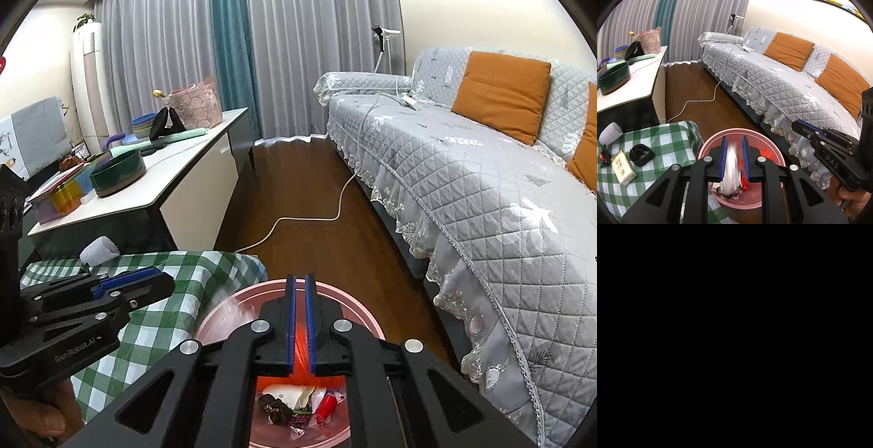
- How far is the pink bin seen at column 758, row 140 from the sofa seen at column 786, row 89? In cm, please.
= 28.2
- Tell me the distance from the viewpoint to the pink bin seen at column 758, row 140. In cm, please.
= 34.8
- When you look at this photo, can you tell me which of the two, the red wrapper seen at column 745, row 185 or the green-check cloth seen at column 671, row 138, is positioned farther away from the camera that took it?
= red wrapper
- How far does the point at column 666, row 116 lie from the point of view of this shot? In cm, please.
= 64.1
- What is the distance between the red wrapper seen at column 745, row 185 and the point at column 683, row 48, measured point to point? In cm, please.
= 209.6
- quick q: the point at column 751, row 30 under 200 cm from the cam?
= yes
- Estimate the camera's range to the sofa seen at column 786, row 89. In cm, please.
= 45.0
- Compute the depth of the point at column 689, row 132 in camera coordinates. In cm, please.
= 27.3
